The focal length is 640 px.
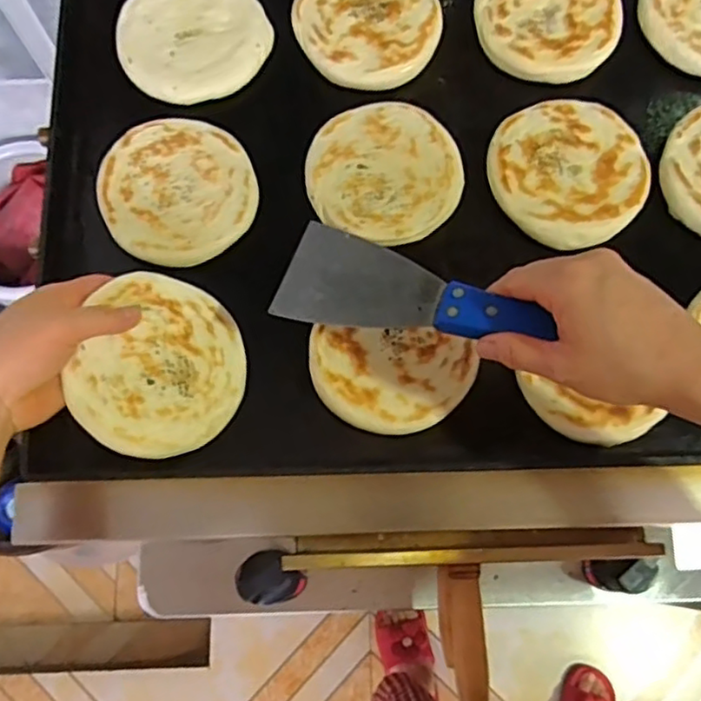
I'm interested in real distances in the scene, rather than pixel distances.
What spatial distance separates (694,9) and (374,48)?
0.930 feet

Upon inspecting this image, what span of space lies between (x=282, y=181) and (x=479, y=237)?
17.0 centimetres

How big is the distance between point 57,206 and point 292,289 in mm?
246

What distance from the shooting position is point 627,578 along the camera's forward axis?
1.950 ft

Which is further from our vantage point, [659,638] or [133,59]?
[659,638]

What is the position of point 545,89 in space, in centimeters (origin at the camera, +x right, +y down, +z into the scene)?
(17.0, -22.3, 57.2)

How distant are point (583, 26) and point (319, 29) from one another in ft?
0.743

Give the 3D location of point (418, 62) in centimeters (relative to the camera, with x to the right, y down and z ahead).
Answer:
(6.0, -24.4, 57.4)

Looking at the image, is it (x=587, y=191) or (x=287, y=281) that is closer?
(x=287, y=281)

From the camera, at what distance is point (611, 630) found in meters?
1.253

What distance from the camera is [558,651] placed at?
1236mm

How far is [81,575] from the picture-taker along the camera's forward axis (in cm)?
138.2

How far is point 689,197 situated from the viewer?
52.9 centimetres

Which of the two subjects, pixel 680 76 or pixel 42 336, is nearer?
pixel 42 336

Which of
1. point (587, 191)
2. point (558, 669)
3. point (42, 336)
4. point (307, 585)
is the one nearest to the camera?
point (42, 336)

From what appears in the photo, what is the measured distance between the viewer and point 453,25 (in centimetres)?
59.3

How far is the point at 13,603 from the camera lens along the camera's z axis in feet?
4.497

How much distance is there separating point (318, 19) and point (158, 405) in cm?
36.0

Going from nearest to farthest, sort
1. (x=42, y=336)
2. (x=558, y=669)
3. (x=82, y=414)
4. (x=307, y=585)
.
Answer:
(x=42, y=336), (x=82, y=414), (x=307, y=585), (x=558, y=669)

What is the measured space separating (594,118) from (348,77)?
0.691ft

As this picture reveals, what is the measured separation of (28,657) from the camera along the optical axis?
4.365 feet

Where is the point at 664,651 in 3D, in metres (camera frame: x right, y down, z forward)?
(0.645, 0.617, 1.231)

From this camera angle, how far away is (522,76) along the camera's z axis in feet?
1.868
